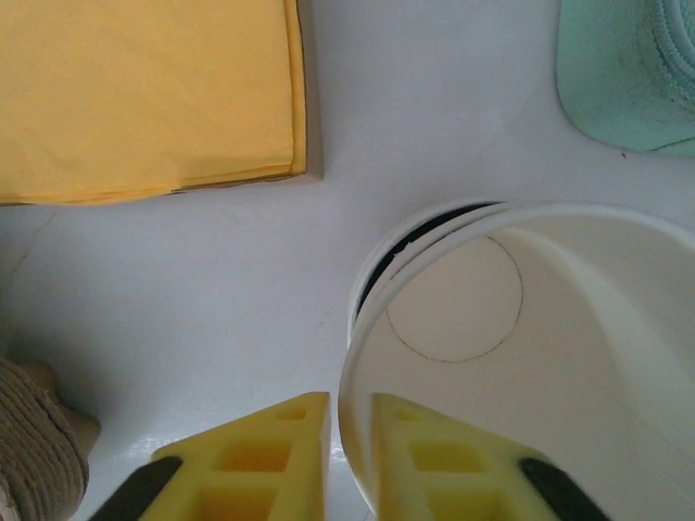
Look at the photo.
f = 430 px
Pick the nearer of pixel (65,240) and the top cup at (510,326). the top cup at (510,326)
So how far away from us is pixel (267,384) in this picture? 0.252 m
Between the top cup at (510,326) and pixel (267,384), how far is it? 0.142 m
